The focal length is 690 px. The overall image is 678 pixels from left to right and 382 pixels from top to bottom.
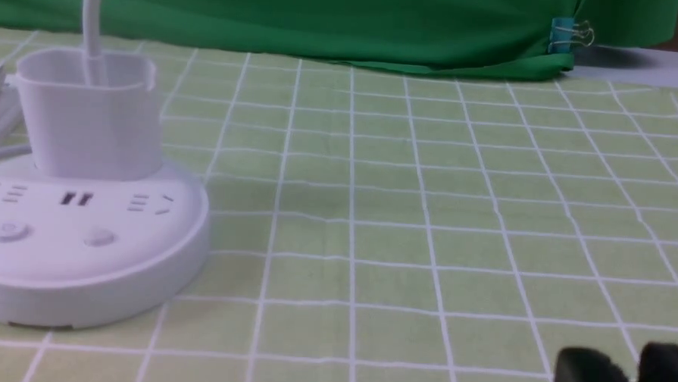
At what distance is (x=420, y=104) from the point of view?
23.34 inches

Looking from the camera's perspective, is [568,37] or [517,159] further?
[568,37]

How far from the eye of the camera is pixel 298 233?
41.6 cm

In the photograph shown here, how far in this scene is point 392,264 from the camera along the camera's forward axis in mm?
396

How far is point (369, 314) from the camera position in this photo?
35.8 centimetres

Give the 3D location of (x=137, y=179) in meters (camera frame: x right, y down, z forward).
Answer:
(-0.114, -0.007, 0.394)

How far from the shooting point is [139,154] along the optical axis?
0.39 meters

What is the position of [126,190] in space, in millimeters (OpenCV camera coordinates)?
(-117, 0, 384)

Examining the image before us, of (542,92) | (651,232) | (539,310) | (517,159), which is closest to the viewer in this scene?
(539,310)

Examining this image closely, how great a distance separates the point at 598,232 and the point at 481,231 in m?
0.08

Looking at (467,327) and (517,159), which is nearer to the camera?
(467,327)

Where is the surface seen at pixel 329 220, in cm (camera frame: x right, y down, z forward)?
(-0.6, 1.8, 43.0)

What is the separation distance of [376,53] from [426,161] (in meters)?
0.19

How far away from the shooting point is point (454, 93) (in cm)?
61.9

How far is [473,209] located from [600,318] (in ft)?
0.38

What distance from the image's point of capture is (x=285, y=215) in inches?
16.93

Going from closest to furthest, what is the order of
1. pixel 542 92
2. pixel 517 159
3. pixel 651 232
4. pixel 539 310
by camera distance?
pixel 539 310 → pixel 651 232 → pixel 517 159 → pixel 542 92

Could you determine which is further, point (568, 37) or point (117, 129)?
point (568, 37)

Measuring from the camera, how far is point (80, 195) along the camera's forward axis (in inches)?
14.78

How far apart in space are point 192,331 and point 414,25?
413mm

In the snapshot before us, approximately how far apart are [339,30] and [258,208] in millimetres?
279

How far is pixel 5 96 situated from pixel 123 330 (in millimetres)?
267

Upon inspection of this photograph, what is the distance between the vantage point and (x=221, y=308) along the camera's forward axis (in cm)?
35.3
